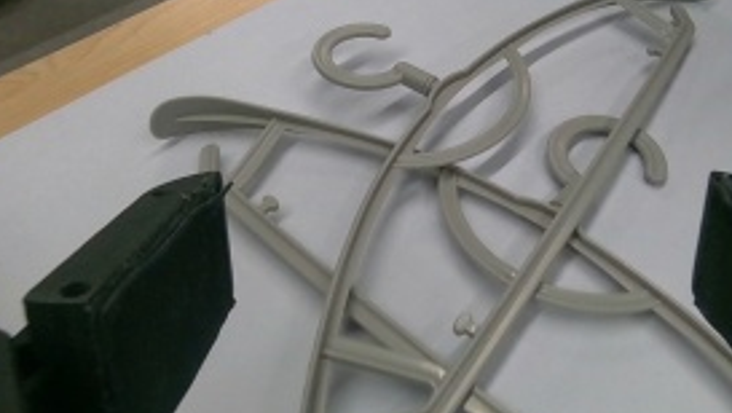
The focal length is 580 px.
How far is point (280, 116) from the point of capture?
332mm

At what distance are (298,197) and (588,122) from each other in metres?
0.169

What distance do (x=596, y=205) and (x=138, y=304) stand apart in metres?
0.266

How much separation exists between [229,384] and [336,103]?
6.95 inches

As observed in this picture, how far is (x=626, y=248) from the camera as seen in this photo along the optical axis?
277mm

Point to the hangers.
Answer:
[465, 250]

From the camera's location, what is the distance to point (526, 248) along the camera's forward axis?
0.282 meters

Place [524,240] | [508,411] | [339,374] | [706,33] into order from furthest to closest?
[706,33] > [524,240] > [339,374] > [508,411]

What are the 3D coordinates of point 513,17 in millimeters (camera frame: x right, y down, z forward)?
(104, -134, 397)

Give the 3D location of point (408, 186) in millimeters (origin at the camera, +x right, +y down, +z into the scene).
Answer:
(23, -11, 311)

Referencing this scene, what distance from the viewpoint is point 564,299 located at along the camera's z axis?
0.257 metres

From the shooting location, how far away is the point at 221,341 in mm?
267

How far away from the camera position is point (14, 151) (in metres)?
0.353

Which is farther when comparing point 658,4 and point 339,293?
point 658,4

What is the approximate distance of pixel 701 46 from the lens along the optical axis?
0.363 m

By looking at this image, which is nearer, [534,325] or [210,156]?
[534,325]

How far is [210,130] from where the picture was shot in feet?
1.143

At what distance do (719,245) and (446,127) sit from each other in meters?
0.257
